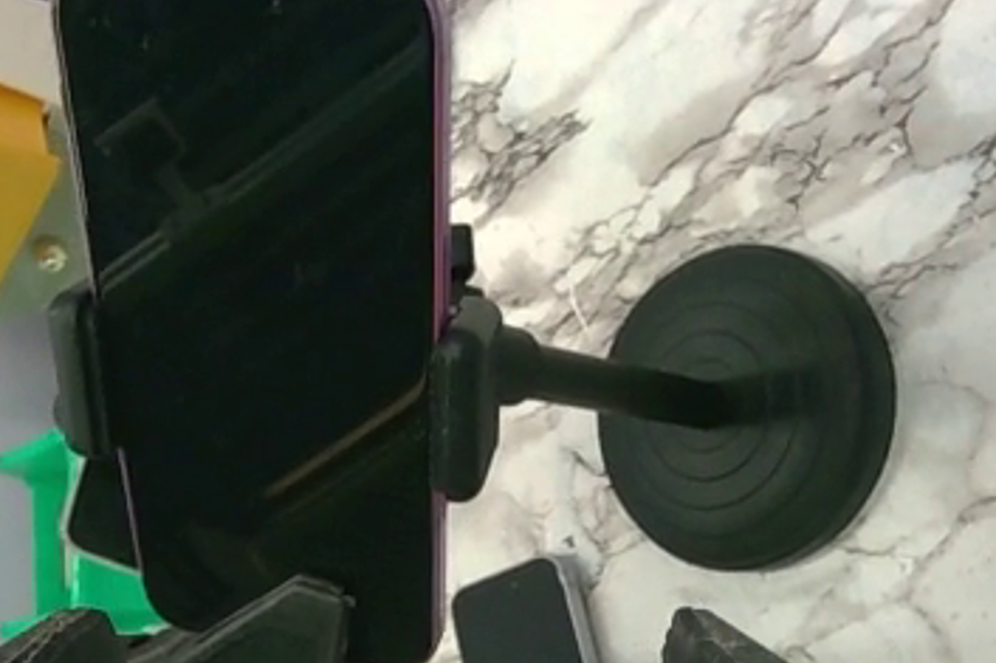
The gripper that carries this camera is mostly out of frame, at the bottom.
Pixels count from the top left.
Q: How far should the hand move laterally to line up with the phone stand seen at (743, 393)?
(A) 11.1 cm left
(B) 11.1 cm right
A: B
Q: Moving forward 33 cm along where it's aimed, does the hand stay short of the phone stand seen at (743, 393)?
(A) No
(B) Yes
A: A
